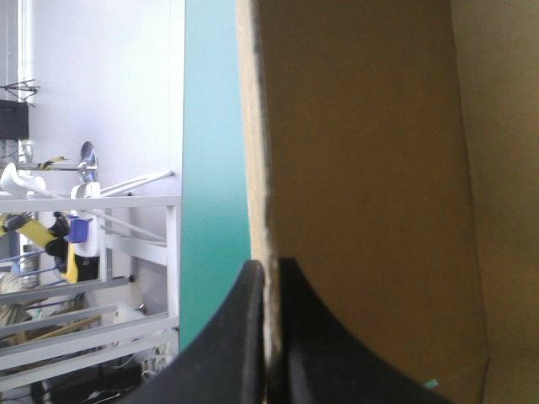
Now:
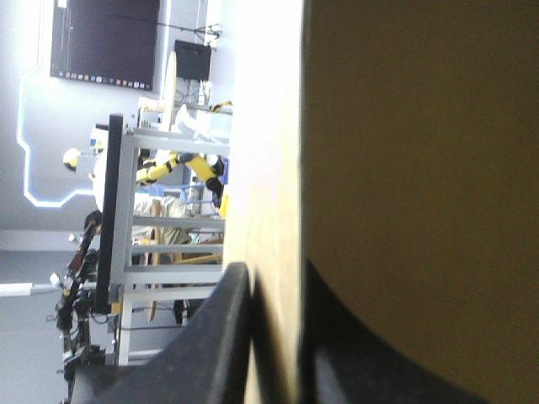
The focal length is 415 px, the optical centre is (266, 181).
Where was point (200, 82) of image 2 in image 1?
[18, 142]
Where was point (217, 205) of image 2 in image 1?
[63, 270]
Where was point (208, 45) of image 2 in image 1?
[24, 101]
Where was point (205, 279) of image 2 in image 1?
[68, 353]
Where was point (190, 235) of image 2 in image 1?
[29, 312]
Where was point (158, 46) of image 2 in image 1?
out of view
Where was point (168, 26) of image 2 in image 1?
out of view
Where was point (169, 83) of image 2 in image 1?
out of view
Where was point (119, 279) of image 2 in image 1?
out of view
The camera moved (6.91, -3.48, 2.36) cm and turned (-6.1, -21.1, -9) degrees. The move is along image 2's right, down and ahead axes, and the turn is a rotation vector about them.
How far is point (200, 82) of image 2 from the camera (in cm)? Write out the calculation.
In image 1: (18, 142)
Lens distortion: small
With the camera's turn undone = (18, 142) rotated by (6.1, 21.1, 9) degrees = (203, 81)
Disparity in x = 203 - 200 = 3 px, too small to triangulate
Depth by eye ~ 503.8 cm
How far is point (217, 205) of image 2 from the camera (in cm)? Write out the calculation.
In image 1: (63, 270)
Lens distortion: small
With the camera's turn undone = (63, 270) rotated by (6.1, 21.1, 9) degrees = (224, 200)
Disparity in x = 224 - 217 = 7 px, too small to triangulate
Depth by eye ~ 346.7 cm
